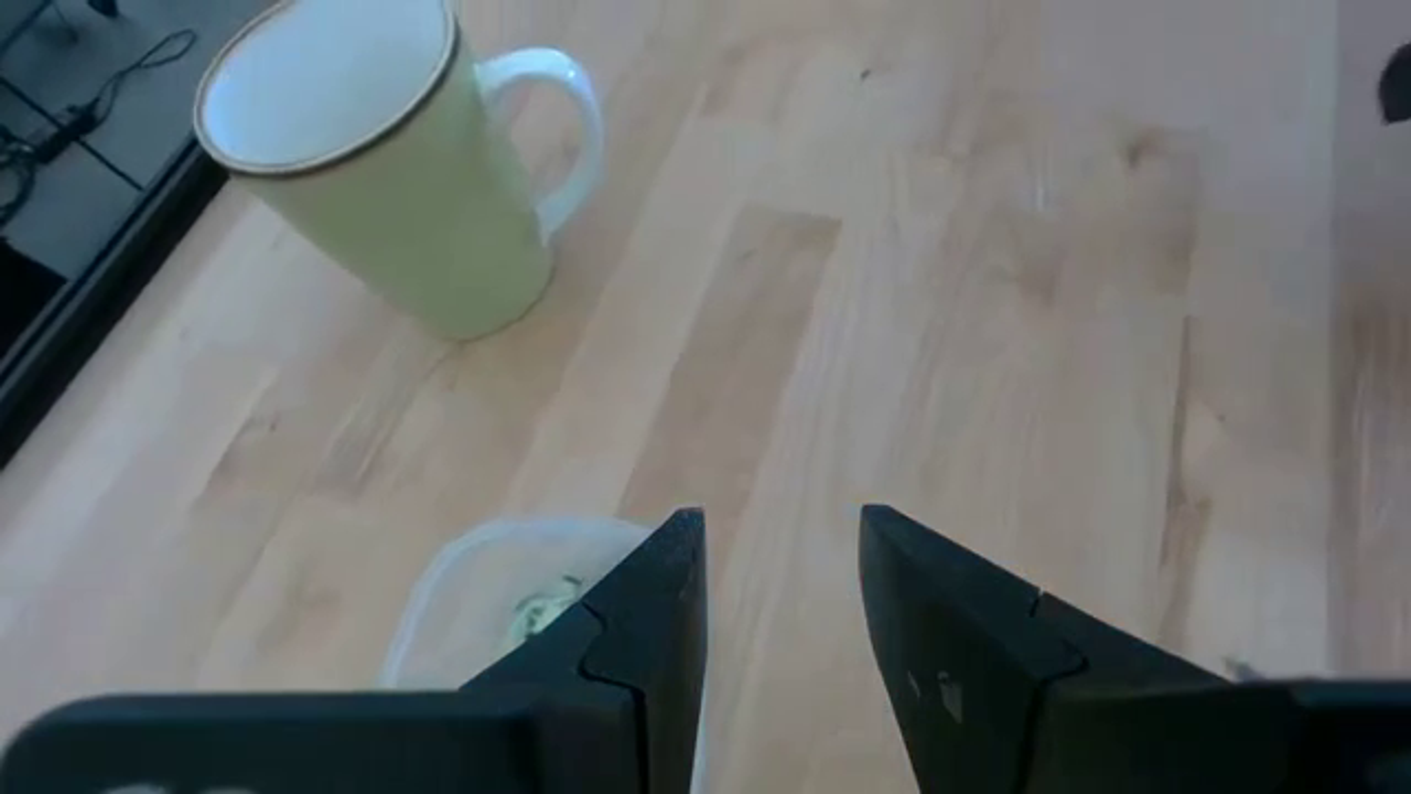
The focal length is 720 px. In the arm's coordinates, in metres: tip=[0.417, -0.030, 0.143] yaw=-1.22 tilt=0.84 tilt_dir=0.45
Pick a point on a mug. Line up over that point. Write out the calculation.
Mug: at (345, 95)
Spot straight below the gripper: (796, 665)
Offset right in the picture: about -0.134 m
Offset up in the picture: about 0.162 m
Picture right, in the arm's axes = (cos(yaw), sin(yaw)) = (cos(-1.22), sin(-1.22)) = (0.344, -0.939)
Picture up, in the arm's axes = (-sin(yaw), cos(yaw)) = (0.939, 0.344)
Move = offset right * picture right + offset up * picture up = -0.134 * (0.344, -0.939) + 0.162 * (0.939, 0.344) = (0.106, 0.182) m
New position = tip + move = (0.417, -0.030) + (0.106, 0.182) = (0.523, 0.152) m
Distance to move = sqrt(0.106^2 + 0.182^2) = 0.211 m
Lined up before the move (within 0.02 m)? 0.211 >= 0.02, so no
